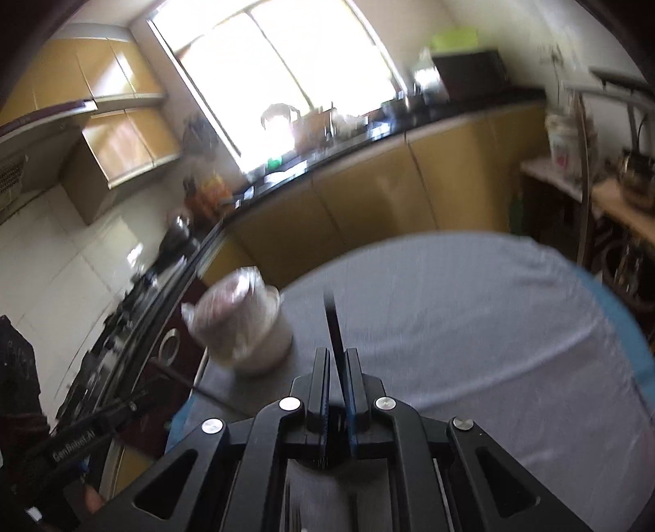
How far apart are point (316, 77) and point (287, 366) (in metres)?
1.580

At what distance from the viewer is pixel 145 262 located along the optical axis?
111.1 centimetres

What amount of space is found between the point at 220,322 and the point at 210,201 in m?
1.369

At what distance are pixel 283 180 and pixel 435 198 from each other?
0.656m

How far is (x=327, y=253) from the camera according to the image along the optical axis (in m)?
1.153

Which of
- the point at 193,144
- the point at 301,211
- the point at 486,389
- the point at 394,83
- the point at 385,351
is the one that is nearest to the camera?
the point at 486,389

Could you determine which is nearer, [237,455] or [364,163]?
[237,455]

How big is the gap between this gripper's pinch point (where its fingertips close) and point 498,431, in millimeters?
235

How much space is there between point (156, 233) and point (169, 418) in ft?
4.042

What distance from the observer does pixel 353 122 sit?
100.6 centimetres

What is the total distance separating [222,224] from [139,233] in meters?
0.636

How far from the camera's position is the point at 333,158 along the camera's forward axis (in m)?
0.909

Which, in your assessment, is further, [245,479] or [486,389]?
[486,389]

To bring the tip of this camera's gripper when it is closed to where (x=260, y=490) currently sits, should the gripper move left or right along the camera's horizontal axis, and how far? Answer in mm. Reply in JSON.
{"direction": "left", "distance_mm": 18}

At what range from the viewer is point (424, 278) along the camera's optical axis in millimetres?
442

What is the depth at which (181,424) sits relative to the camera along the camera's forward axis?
428mm

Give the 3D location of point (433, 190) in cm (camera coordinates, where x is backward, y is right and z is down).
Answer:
(-96.6, 43.8, -42.6)

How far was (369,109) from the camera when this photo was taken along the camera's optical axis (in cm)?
126.0

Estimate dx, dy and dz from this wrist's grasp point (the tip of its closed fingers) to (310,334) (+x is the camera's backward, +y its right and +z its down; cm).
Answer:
(-34.7, -4.1, 5.1)

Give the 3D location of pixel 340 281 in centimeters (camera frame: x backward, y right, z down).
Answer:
(-55.7, 2.0, -1.5)

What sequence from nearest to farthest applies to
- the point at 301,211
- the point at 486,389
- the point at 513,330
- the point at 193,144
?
the point at 486,389, the point at 513,330, the point at 301,211, the point at 193,144

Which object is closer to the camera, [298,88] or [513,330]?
[513,330]

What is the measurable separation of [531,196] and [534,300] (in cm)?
102.0

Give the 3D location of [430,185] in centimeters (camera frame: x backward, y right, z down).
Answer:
(-95.4, 41.9, -44.1)

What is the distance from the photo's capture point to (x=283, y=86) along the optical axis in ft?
3.774

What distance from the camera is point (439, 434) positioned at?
0.214 feet

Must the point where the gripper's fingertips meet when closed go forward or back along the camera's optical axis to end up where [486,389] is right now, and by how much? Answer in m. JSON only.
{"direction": "forward", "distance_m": 0.118}
